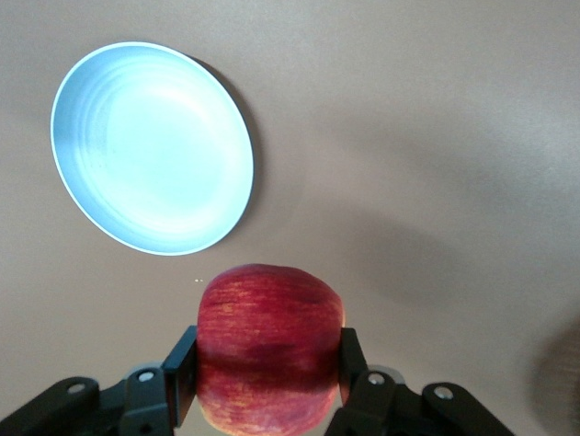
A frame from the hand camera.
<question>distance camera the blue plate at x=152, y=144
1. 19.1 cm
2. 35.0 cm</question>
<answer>2</answer>
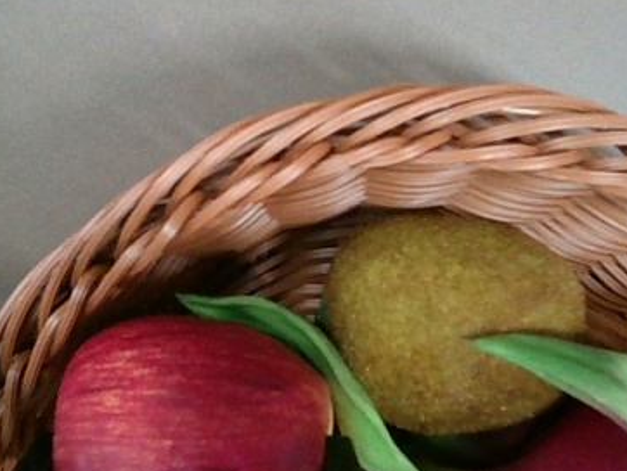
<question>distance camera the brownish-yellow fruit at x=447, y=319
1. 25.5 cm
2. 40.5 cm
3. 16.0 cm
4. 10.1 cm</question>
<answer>3</answer>
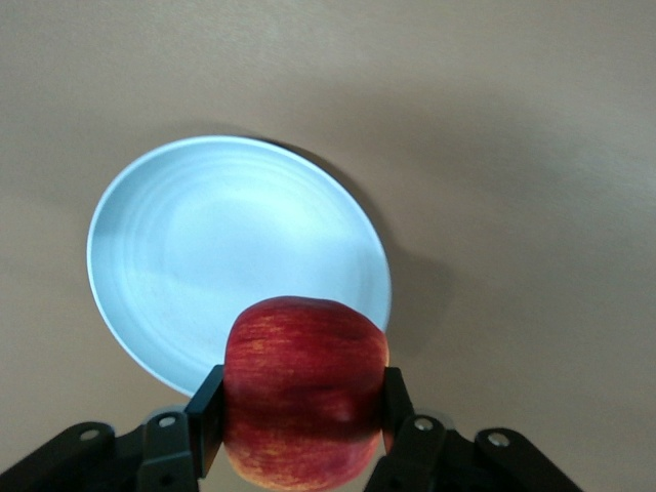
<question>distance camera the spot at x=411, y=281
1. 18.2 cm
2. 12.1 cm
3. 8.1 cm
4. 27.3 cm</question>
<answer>4</answer>
